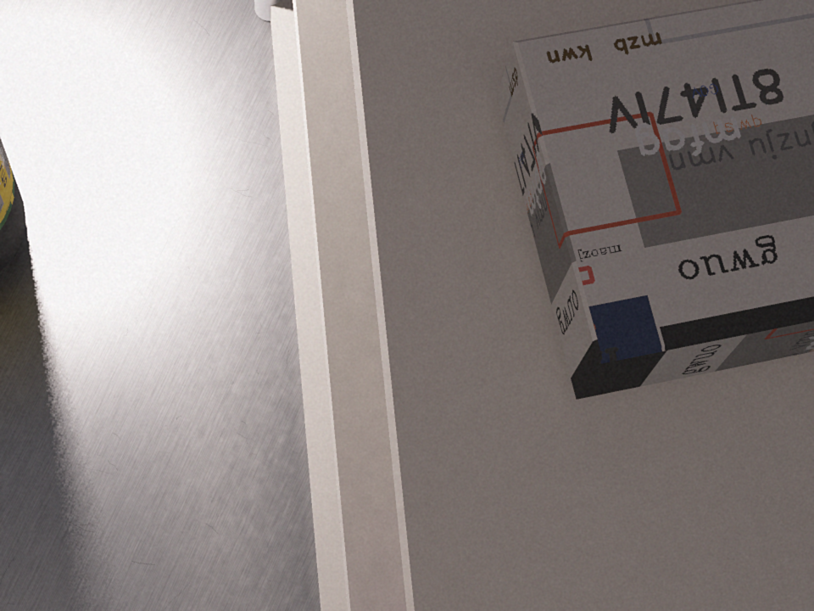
- How far from the camera would you say the point at (530, 608) is?
1) 35 centimetres
2) 70 centimetres
3) 9 centimetres
4) 18 centimetres
- 1
- Work out how far the point at (332, 517) is from the camera's viewpoint.
1) 81 centimetres
2) 150 centimetres
- 1
- Tell me the distance from the viewpoint to the point at (313, 403).
1) 45 centimetres
2) 152 centimetres
3) 83 centimetres
- 3
- Check which of the point at (709, 471) and the point at (118, 84) is farther from the camera.
1) the point at (709, 471)
2) the point at (118, 84)
- 2
- Compare the depth of the point at (387, 570) and the point at (284, 147); which is closer to the camera?
1) the point at (284, 147)
2) the point at (387, 570)
- 2
